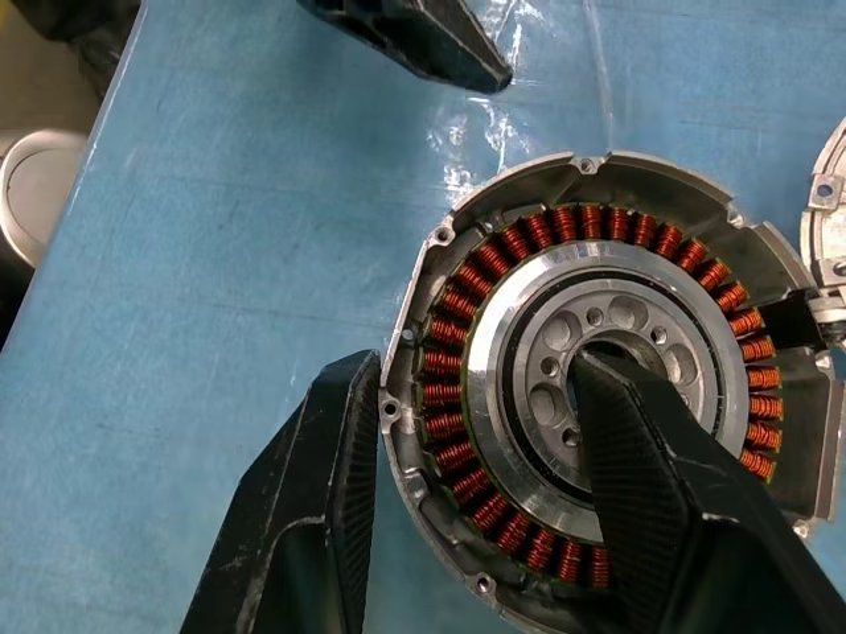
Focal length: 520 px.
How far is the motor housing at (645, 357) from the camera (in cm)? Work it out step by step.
Actual size ≈ 9.2 cm
Opposite edges: (396, 483), (811, 275)
Size in pixels = √((811 − 396)² + (483 − 275)²) = 464 px
Distance from the camera = focal length × actual size / size in pixels = 520 × 9.2 / 464 = 10.3 cm
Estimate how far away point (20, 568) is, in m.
0.13
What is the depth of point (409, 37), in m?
0.10
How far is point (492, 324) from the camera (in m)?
0.11
